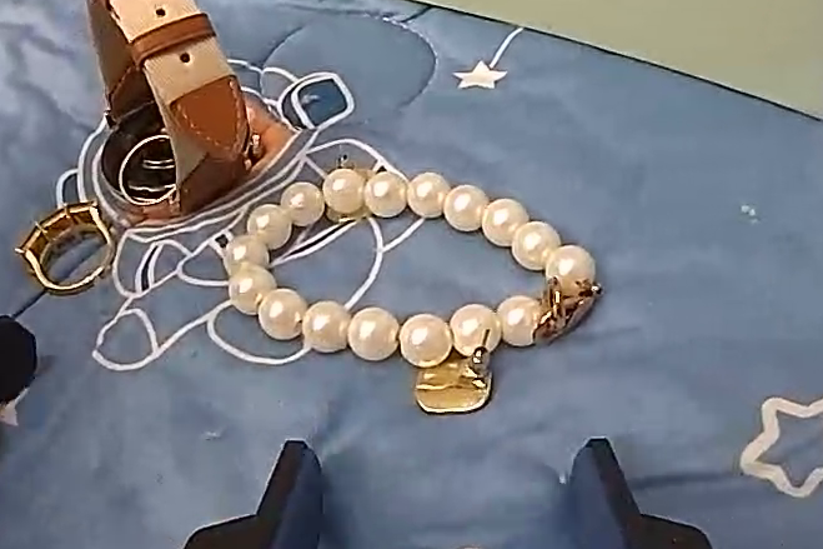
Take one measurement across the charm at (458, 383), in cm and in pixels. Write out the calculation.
Real span ≈ 1.4 cm
Edge pixels: (413, 390), (491, 379)
Apparent span = sqrt((491 - 413)^2 + (390 - 379)^2) = 79 px
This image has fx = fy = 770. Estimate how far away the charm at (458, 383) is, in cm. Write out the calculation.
Distance = focal length * real span / apparent span = 770 * 1.4 / 79 = 13.6 cm
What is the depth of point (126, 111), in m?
0.194
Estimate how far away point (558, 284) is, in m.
0.143
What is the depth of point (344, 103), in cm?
19.9
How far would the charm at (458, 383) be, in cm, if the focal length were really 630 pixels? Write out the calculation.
Distance = focal length * real span / apparent span = 630 * 1.4 / 79 = 11.2 cm
